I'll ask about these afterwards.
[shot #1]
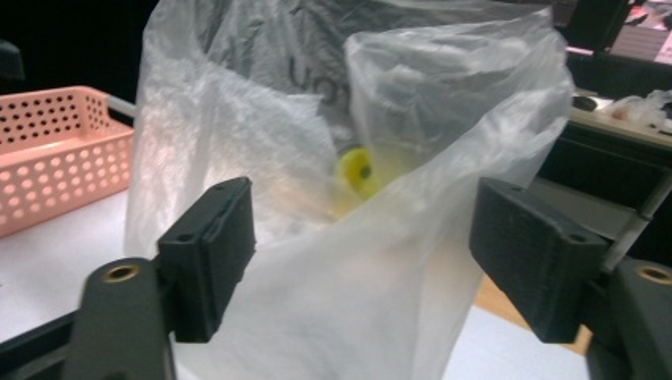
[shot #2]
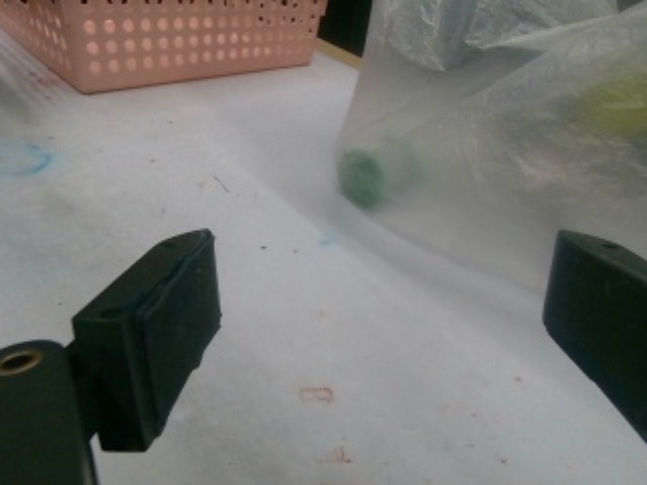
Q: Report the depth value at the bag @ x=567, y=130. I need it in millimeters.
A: About 219 millimeters
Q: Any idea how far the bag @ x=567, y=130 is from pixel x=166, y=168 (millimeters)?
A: About 247 millimeters
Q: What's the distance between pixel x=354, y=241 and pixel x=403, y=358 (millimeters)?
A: About 88 millimeters
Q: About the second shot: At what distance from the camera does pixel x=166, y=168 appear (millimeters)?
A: About 305 millimeters
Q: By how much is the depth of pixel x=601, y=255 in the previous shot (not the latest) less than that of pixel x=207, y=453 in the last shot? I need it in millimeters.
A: 93 millimeters
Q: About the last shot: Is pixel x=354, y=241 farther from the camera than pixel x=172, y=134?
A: No
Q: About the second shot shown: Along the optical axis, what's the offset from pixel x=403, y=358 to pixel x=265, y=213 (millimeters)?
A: About 74 millimeters
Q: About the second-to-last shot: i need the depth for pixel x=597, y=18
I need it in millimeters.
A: About 1162 millimeters
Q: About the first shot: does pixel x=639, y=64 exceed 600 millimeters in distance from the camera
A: Yes
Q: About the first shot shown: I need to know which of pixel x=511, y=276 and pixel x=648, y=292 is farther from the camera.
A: Pixel x=511, y=276
